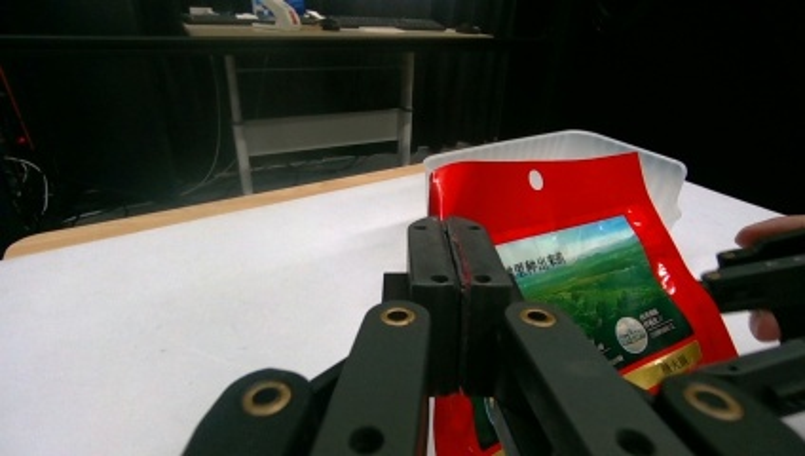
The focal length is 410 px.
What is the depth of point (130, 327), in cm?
30.0
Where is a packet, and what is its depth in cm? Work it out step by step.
Pixel: (568, 217)
Opposite edges: (509, 162), (732, 358)
Size in pixels = √((732 − 509)² + (358 − 162)²) = 297 px
Physical size ≈ 10.9 cm
Depth = focal length × physical size / size in pixels = 410 × 10.9 / 297 = 15.0 cm
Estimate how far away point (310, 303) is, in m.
0.333
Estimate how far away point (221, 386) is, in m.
0.262
